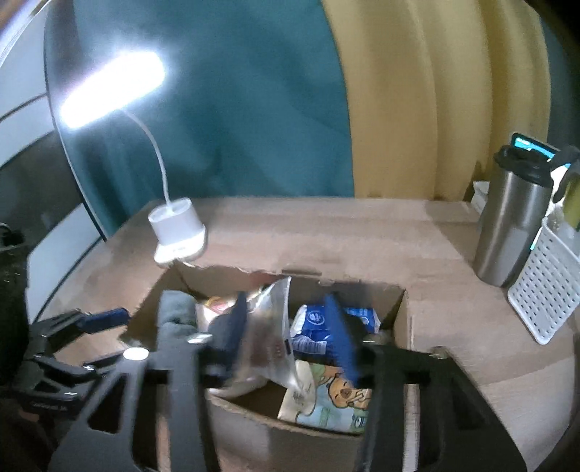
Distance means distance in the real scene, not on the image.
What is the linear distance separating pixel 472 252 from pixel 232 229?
1.349ft

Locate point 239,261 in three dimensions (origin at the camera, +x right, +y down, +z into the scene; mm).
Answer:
(-74, 37, 333)

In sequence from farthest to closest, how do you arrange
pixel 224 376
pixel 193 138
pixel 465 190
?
pixel 193 138 → pixel 465 190 → pixel 224 376

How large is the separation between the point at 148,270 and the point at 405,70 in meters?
0.537

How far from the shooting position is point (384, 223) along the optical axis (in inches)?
13.55

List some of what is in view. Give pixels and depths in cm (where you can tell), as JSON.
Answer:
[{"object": "open cardboard box", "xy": [397, 317], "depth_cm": 17.3}, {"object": "blue packet", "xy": [311, 326], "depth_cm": 17.1}, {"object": "steel bottle", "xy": [511, 225]}, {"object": "cartoon-printed packet", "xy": [334, 395], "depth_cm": 11.1}, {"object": "white perforated basket", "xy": [544, 290]}, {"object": "clear snack bag", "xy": [268, 344]}]

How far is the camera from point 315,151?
0.385m

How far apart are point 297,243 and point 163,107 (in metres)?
0.418

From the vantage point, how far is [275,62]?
280mm

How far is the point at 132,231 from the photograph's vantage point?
488mm

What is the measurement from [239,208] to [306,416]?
418 millimetres

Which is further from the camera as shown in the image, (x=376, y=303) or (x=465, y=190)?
(x=465, y=190)

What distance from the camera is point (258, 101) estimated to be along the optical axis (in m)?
0.337

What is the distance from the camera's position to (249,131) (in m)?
0.384

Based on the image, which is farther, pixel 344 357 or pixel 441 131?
pixel 441 131

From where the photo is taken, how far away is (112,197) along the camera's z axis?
0.511m

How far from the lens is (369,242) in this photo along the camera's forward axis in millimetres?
316

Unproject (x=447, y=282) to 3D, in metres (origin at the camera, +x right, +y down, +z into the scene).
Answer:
(0.199, 0.057, 0.224)
